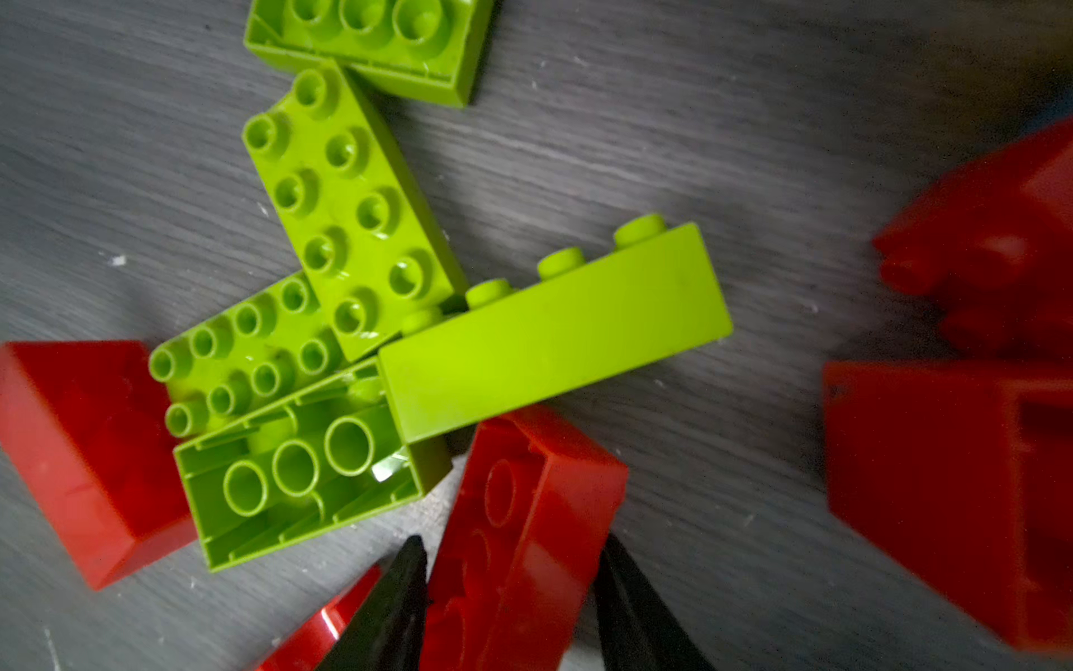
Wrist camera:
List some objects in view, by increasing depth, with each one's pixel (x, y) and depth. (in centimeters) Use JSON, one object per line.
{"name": "green toy brick", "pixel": [658, 296], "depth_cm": 6.5}
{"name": "green toy brick", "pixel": [330, 454], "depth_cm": 8.8}
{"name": "green toy brick", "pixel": [369, 244], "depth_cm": 8.9}
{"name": "green toy brick", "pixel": [430, 51], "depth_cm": 9.5}
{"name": "green toy brick", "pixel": [279, 341], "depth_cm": 10.4}

